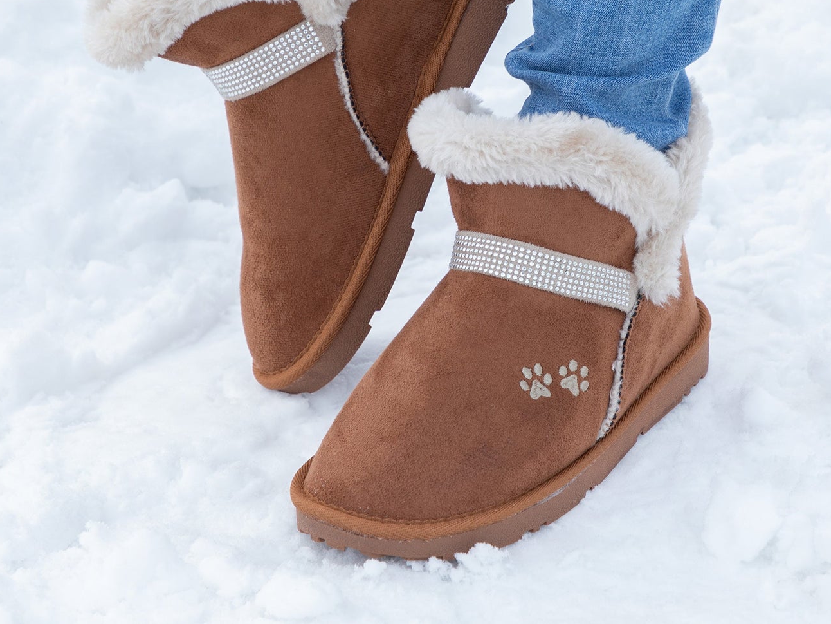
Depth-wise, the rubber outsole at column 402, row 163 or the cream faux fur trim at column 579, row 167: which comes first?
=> cream faux fur trim
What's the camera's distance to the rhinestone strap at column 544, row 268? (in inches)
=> 23.2
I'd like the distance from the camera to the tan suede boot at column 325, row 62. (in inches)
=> 25.6
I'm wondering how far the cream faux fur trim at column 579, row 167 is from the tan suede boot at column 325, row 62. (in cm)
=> 13.8
